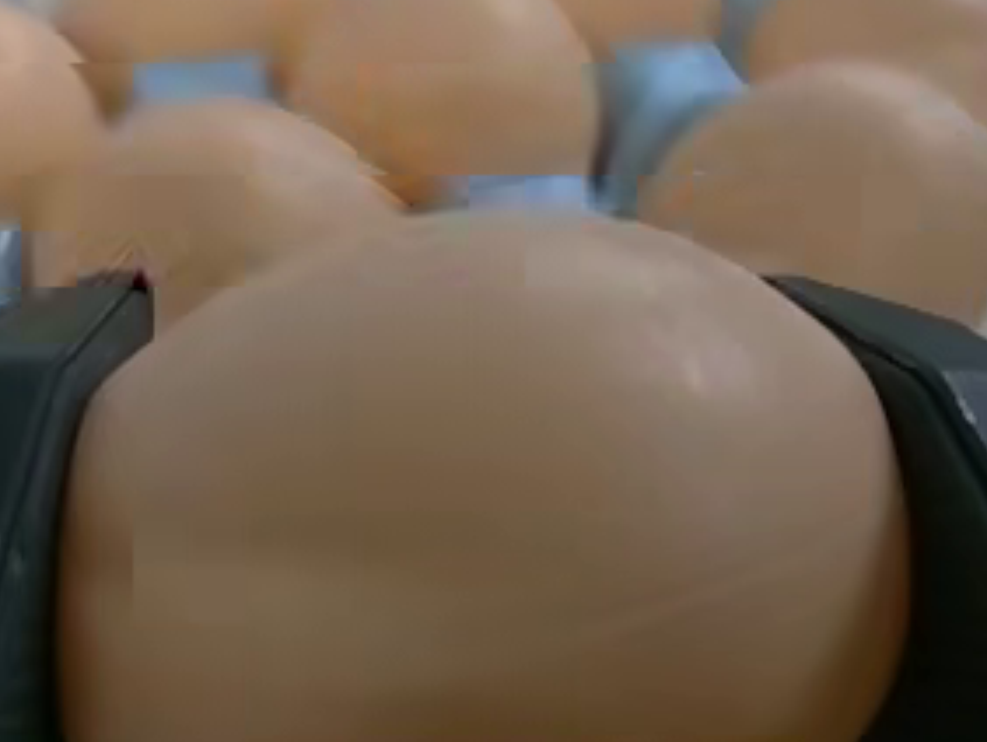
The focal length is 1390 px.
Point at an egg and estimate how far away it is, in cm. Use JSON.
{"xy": [484, 537], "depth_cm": 6.7}
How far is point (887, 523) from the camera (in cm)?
7.2
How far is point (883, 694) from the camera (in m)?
0.074
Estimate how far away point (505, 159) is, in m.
0.171
